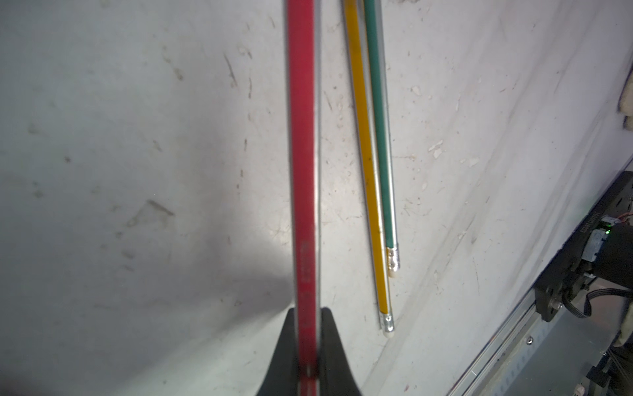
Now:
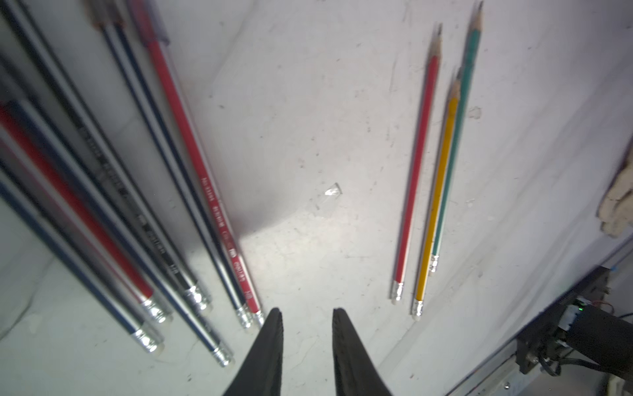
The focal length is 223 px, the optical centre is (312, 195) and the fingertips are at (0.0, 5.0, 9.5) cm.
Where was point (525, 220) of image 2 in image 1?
[523, 149]
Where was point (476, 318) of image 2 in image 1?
[477, 291]
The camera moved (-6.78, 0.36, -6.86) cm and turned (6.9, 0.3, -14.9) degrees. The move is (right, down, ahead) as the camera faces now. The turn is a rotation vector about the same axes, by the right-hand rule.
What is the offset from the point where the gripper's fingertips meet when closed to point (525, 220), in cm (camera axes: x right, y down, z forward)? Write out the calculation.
Same point in image 1: (523, 149)
Lens distortion: small, but non-square pixels can throw off triangulation
Depth: about 23.3 cm
Right of the camera: about 22.4 cm
Down from the camera: about 2.5 cm
From the fingertips = (right, down, depth) - fingertips = (22.4, 2.5, 23.3) - (0.0, 5.0, 9.5) = (22.4, -2.5, 13.8) cm
Between the fingers? no
